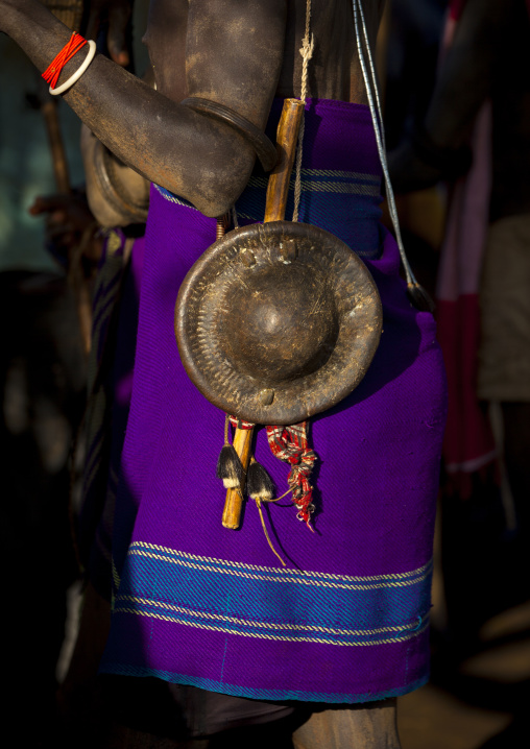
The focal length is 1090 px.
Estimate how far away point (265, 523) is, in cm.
123.8
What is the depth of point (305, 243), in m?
1.179
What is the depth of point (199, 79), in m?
1.146
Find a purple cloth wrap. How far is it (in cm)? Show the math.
Pixel: (356, 481)
Opposite edges: (264, 698), (314, 101)
Span in pixels = √((314 − 264)² + (698 − 101)²) = 599 px
Real span ≈ 69.7 cm
Distance from the camera = focal length × real span ÷ span in pixels = 1090 × 69.7 ÷ 599 = 126.8 cm
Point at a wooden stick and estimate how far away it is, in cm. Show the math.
Pixel: (272, 215)
Opposite edges: (232, 528), (291, 99)
Span in pixels = √((291 − 232)² + (528 − 99)²) = 433 px
Real span ≈ 47.9 cm
Distance from the camera = focal length × real span ÷ span in pixels = 1090 × 47.9 ÷ 433 = 120.6 cm
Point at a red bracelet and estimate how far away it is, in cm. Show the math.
Pixel: (63, 58)
Opposite edges: (46, 81), (80, 35)
Span in pixels = √((80 − 46)² + (81 − 35)²) = 57 px
Real span ≈ 5.9 cm
Distance from the camera = focal length × real span ÷ span in pixels = 1090 × 5.9 ÷ 57 = 112.8 cm
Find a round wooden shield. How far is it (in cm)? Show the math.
Pixel: (278, 321)
Opposite edges: (188, 371), (367, 271)
Span in pixels = √((367 − 188)² + (371 − 271)²) = 205 px
Real span ≈ 22.4 cm
Distance from the camera = focal length × real span ÷ span in pixels = 1090 × 22.4 ÷ 205 = 119.1 cm
